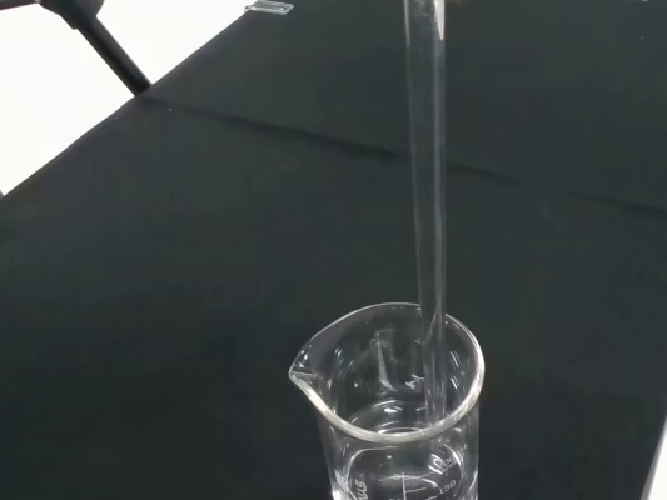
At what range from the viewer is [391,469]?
29.1 cm

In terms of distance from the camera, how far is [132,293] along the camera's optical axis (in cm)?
48.6

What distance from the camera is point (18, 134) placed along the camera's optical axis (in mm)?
808

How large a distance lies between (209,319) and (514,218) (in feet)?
0.680

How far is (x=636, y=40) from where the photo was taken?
25.85 inches

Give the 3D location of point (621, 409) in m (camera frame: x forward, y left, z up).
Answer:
(0.380, -0.145, -0.080)

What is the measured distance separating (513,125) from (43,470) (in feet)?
1.303

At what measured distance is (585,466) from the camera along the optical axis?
1.175ft

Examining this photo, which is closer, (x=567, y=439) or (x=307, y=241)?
(x=567, y=439)

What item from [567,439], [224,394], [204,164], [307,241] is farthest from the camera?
[204,164]

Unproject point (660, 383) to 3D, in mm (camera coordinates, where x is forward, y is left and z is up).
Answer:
(389, -168, -69)

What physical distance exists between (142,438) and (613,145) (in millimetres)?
376

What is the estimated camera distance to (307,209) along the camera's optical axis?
0.531 m

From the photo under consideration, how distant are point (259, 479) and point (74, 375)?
5.28 inches

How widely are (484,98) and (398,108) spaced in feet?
0.229

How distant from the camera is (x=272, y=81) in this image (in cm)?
67.2

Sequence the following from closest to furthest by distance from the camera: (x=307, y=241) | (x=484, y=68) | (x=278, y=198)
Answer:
1. (x=307, y=241)
2. (x=278, y=198)
3. (x=484, y=68)

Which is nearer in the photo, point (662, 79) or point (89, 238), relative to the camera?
point (89, 238)

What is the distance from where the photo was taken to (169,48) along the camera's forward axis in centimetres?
80.8

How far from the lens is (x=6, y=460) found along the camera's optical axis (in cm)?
40.0

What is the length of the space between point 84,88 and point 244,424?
507 millimetres

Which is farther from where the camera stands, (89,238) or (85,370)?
(89,238)

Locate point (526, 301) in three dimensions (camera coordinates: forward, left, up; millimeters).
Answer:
(442, -113, -30)
